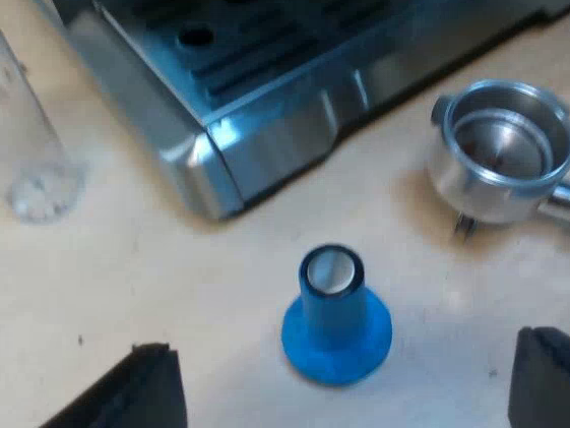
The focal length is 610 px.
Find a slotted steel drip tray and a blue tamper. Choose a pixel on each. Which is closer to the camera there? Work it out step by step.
Slotted steel drip tray: at (242, 78), depth ~ 30.3 cm
Blue tamper: at (337, 330), depth ~ 24.9 cm
Comparison: 24.9 < 30.3
Closer: blue tamper
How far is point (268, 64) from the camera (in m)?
0.308
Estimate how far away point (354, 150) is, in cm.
34.9
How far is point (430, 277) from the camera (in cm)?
30.5
